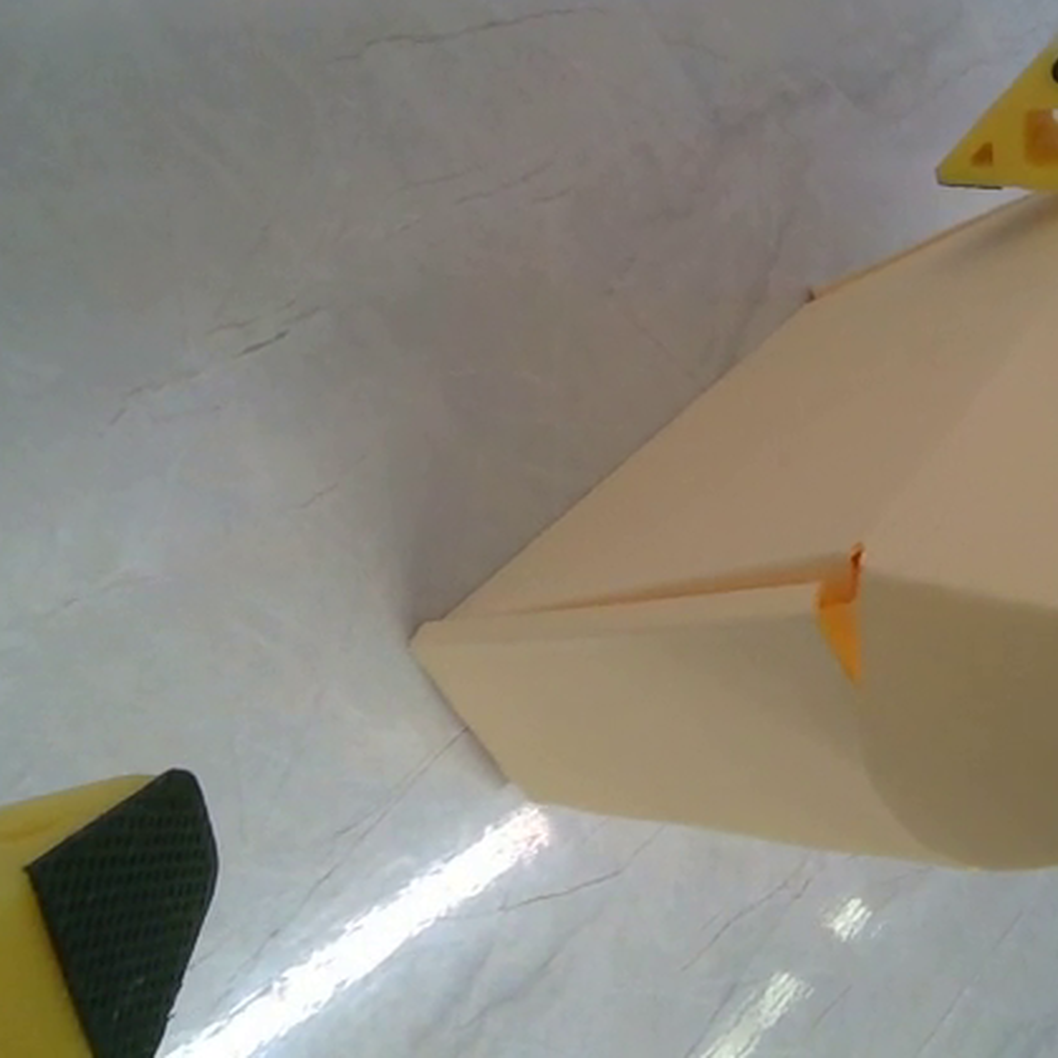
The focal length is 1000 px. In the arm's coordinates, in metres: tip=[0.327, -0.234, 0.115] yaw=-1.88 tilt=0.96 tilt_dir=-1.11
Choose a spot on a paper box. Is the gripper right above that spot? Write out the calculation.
Paper box: pixel (996, 529)
Spot straight below the gripper: (251, 741)
Gap right in the picture ≈ 0.035 m
Gap up in the picture ≈ 0.029 m
Picture right, in the arm's axes = (cos(yaw), sin(yaw)) = (cos(-1.88), sin(-1.88)) = (-0.304, -0.953)
Picture up, in the arm's axes = (-sin(yaw), cos(yaw)) = (0.953, -0.304)
Move = gap right × picture right + gap up × picture up = 0.035 × (-0.304, -0.953) + 0.029 × (0.953, -0.304) = (0.017, -0.042) m
Goal = tip + move = (0.327, -0.234) + (0.017, -0.042) = (0.344, -0.276) m
Length of the move = √(0.017² + (-0.042)²) = 0.045 m
Lined up (within 0.02 m)? 0.045 ≥ 0.02, so no
